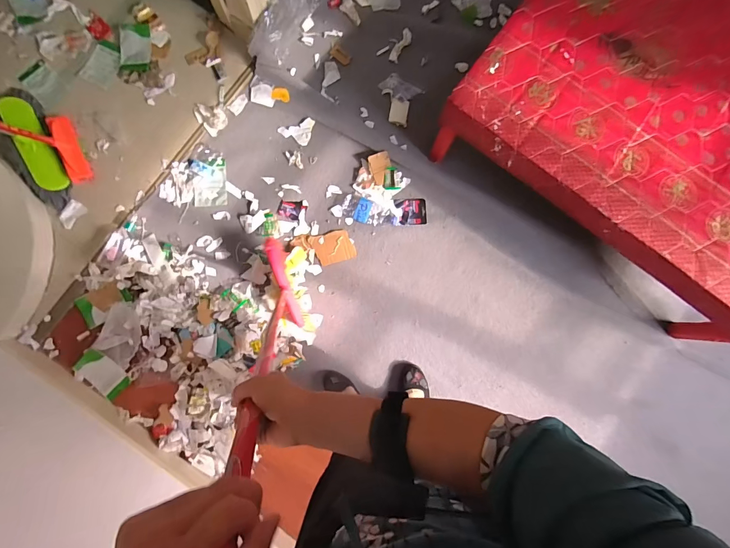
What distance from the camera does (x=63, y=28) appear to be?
123.7cm

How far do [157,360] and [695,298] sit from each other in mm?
1668

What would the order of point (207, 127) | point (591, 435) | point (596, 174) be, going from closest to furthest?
point (596, 174), point (591, 435), point (207, 127)

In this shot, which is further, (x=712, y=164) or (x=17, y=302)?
(x=17, y=302)

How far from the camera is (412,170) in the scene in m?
1.292

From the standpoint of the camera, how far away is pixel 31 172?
3.728 ft

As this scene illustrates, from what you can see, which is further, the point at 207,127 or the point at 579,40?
the point at 207,127

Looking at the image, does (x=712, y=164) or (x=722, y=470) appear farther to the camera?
(x=722, y=470)

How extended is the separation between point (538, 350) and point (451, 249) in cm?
47.1

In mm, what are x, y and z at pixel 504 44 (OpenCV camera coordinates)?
(392, -647, 966)

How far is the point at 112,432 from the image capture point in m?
1.156

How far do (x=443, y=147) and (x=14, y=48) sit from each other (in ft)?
5.125

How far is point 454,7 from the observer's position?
1.338 metres

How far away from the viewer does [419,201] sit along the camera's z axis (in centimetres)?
127.4

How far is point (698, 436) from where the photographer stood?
1.296 m

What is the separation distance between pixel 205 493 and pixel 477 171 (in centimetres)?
128.8

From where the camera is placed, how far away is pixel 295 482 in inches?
46.02

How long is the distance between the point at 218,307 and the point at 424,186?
0.863m

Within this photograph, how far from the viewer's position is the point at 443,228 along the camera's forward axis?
1.255 m

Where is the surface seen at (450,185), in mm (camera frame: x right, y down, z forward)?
(324, -335, 1302)

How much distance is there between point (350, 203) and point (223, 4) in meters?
0.793

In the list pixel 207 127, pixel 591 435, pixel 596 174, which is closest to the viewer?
pixel 596 174

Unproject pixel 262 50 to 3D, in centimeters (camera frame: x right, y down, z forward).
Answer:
(-36.1, -78.9, 121.2)
